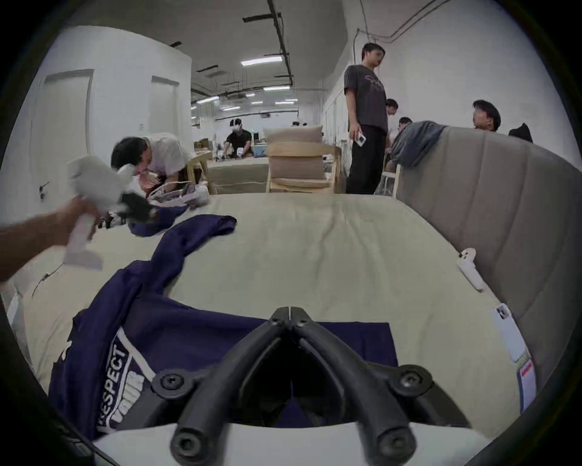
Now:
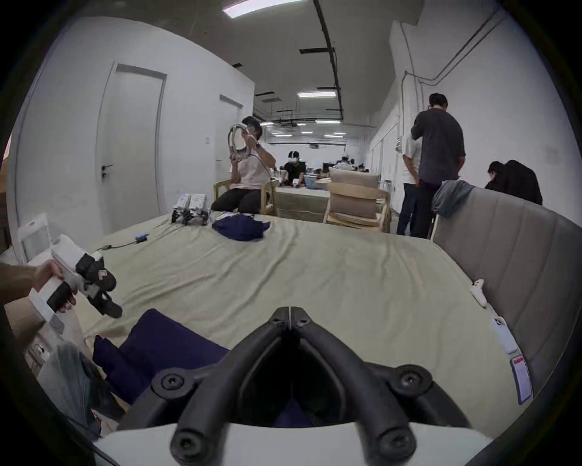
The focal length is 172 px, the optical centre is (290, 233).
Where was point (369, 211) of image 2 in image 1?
[315, 171]
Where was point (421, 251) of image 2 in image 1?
[382, 214]
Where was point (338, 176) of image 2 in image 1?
[274, 135]
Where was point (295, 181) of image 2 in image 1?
[239, 151]
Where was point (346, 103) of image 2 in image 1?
[295, 68]
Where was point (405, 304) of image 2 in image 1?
[354, 314]
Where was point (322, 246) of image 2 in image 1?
[239, 224]
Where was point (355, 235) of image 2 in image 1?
[292, 201]
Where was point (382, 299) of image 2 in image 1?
[311, 310]
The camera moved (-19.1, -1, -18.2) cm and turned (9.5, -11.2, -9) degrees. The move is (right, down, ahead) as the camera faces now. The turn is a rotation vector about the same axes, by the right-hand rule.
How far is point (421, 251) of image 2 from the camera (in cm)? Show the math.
Match in image 1: (382, 214)
Lens distortion: too large to triangulate
Depth ≈ 70.0 cm
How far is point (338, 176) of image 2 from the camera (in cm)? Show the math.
Match in image 1: (274, 135)
Lens distortion: too large to triangulate
Depth ≈ 127.5 cm
